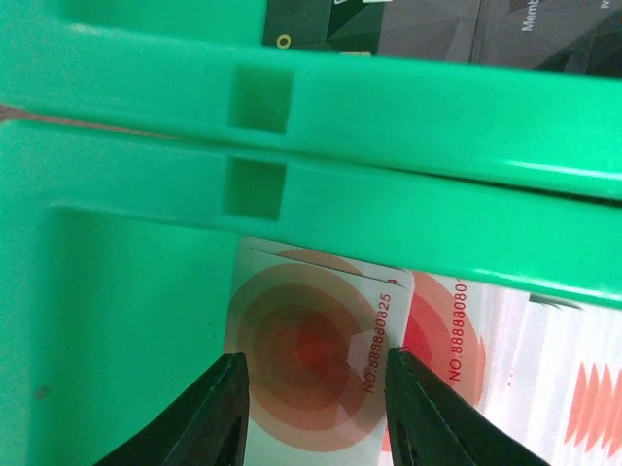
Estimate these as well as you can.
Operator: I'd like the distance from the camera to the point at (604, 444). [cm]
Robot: The point at (604, 444) sits 9.6 centimeters from the camera.
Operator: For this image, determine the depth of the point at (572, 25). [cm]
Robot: Along the camera's viewing axis, the point at (572, 25) is 8.9 centimeters out.
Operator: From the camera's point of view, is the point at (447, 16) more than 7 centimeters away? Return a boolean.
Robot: true
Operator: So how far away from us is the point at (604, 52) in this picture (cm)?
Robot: In camera coordinates, the point at (604, 52) has a depth of 8.8 centimeters.
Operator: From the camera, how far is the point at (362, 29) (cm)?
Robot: The point at (362, 29) is at a depth of 9.7 centimeters.
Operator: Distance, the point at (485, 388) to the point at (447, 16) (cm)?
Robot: distance from the point at (485, 388) to the point at (447, 16) is roughly 9.4 centimeters
